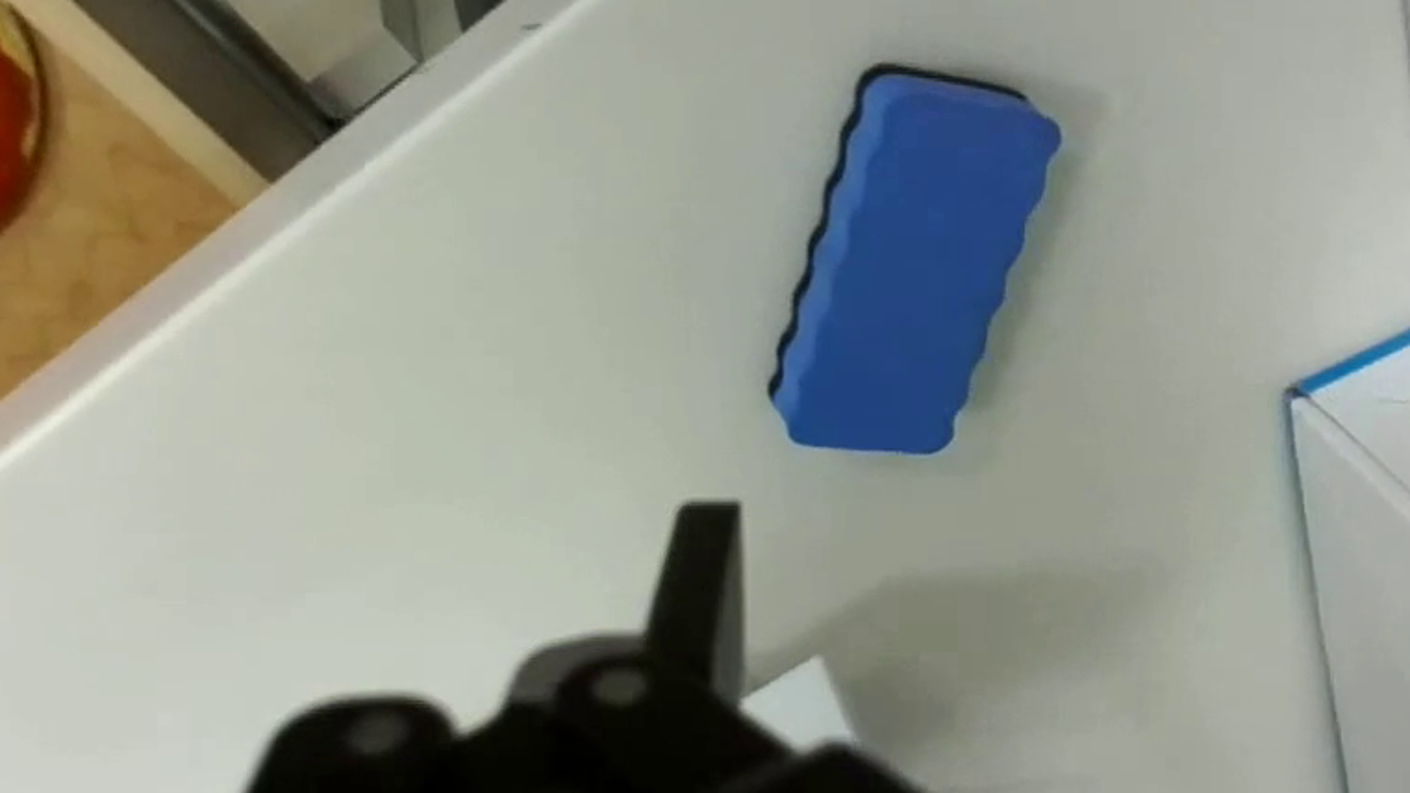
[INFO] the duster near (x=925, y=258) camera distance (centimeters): 36
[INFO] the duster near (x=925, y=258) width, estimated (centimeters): 6
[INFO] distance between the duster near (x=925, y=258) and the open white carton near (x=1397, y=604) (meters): 0.21
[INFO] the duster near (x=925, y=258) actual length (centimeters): 11
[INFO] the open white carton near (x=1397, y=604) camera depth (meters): 0.45
